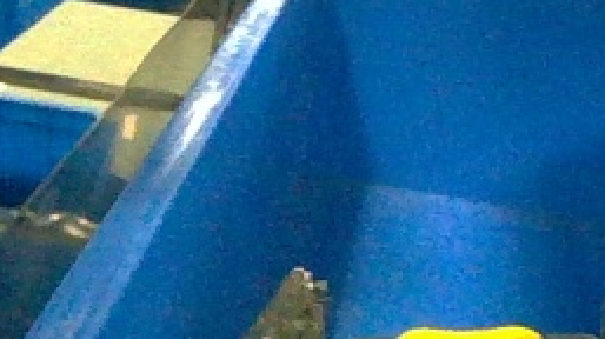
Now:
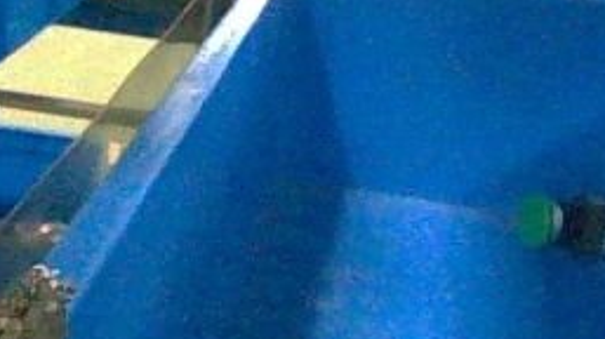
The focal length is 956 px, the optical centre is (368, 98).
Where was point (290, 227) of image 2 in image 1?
[309, 224]
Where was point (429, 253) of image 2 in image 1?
[454, 254]
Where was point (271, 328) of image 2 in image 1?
out of view
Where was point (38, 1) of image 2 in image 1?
out of view
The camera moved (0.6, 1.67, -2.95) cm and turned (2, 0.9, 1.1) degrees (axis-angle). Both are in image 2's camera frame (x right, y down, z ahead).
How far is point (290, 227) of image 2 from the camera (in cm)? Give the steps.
Match in image 1: (309, 224)
Lens distortion: small
Without the rotation = (309, 224) rotated by (-2, -0.9, -1.1) degrees = (296, 260)
Disparity in y = 260 - 227 = 33 px
Pixels from centre = 260 - 98 = 162 px
Depth = (focal length * move down - pixels from centre * move ahead) / disparity = (956 * 1.67 - 162 * (-2.95)) / 33 = (1596.52 - (-477.9)) / 33 = 2074.42 / 33 = 62.9 cm
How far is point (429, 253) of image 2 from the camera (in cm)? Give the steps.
Match in image 1: (454, 254)
Lens distortion: small
Without the rotation = (454, 254) rotated by (-2, -0.9, -1.1) degrees = (443, 287)
Disparity in y = 287 - 253 = 34 px
Pixels from centre = 287 - 98 = 189 px
Depth = (focal length * move down - pixels from centre * move ahead) / disparity = (956 * 1.67 - 189 * (-2.95)) / 34 = (1596.52 - (-557.55)) / 34 = 2154.07 / 34 = 63.4 cm
